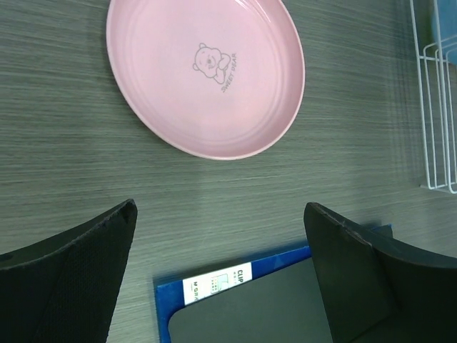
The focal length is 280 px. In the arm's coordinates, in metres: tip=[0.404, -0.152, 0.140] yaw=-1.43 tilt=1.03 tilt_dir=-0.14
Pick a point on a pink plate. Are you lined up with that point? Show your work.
Pink plate: at (208, 71)
Spot straight below the gripper: (167, 204)
Offset right in the image: about 0.035 m
Offset up in the image: about 0.130 m
Image right, in the arm's axes = (cos(yaw), sin(yaw)) = (cos(-1.43), sin(-1.43)) = (0.140, -0.990)
Image up, in the arm's axes = (-sin(yaw), cos(yaw)) = (0.990, 0.140)
Move = offset right * image right + offset up * image up = 0.035 * (0.140, -0.990) + 0.130 * (0.990, 0.140) = (0.134, -0.016) m
Target = tip + move = (0.404, -0.152) + (0.134, -0.016) = (0.538, -0.168) m
Length of the move = sqrt(0.134^2 + (-0.016)^2) = 0.135 m
Lined up (within 0.02 m)? 0.135 >= 0.02, so no
